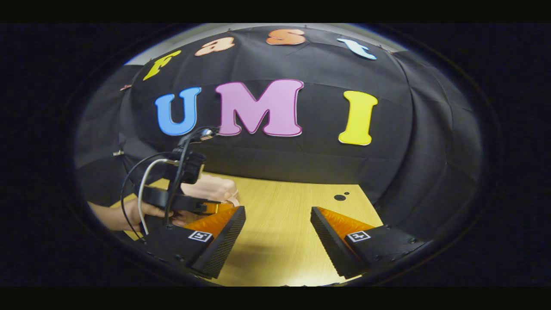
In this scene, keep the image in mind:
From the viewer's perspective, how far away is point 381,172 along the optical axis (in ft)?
1.72

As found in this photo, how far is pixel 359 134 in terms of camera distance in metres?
0.45

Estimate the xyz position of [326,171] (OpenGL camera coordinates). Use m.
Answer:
(0.235, -0.030, -0.572)

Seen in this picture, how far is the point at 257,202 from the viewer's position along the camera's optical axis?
510 millimetres

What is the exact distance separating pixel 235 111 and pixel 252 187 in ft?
1.32

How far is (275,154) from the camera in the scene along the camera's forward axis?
558 millimetres

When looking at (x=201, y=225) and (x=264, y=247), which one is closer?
(x=201, y=225)

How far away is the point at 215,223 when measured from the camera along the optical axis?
0.10 m

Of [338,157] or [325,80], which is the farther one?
[338,157]

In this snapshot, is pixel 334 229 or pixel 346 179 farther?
pixel 346 179

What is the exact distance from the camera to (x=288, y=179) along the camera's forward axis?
0.63 meters

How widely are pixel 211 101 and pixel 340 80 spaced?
0.55 meters

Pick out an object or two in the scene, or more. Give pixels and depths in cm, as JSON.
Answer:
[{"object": "black cloth wall", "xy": [301, 159], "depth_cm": 55.5}]

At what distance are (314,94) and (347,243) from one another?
0.50 meters

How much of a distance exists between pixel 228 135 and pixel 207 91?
0.27 metres

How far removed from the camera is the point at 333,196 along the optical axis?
558mm

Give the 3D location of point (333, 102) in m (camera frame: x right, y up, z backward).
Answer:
(0.221, 0.270, -0.400)

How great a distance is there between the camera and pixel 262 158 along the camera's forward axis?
1.892 feet
